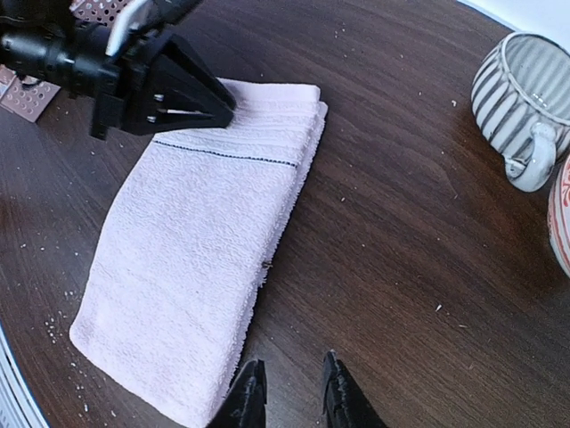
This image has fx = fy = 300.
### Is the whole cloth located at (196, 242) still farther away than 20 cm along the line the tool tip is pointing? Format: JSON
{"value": false}

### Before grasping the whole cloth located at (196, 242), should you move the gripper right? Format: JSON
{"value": false}

